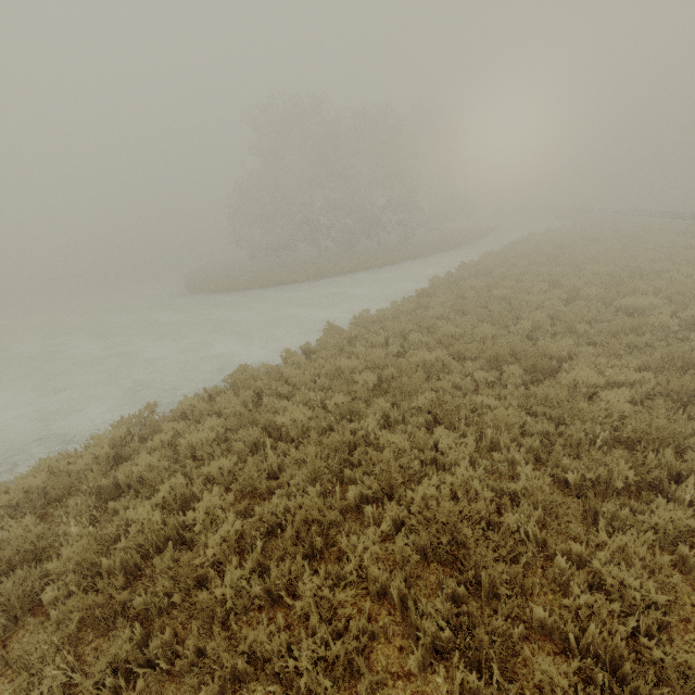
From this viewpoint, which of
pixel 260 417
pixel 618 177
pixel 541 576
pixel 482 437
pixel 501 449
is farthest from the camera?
pixel 618 177

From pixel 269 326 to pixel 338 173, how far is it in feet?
74.2

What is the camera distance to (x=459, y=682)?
2.74 meters

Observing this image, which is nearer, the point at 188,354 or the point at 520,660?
the point at 520,660

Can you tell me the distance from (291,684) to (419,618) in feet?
4.10

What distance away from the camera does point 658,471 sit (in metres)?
4.38

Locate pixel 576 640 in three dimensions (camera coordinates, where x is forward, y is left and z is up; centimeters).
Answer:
(305, -201, -257)

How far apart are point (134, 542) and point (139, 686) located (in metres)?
2.09

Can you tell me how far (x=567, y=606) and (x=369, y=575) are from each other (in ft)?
6.39

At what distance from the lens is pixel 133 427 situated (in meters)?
7.18

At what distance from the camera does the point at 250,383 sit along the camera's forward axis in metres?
8.59

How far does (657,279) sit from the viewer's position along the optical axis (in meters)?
12.8

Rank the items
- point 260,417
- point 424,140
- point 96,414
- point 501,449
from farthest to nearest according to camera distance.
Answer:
point 424,140 → point 96,414 → point 260,417 → point 501,449

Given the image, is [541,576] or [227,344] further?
[227,344]

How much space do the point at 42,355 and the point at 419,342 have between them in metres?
18.7

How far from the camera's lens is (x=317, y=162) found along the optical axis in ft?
107

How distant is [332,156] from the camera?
33062 mm

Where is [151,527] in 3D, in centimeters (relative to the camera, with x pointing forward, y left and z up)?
(454, 256, -235)

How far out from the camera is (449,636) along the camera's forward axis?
3.06m

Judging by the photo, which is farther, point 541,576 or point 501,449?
point 501,449
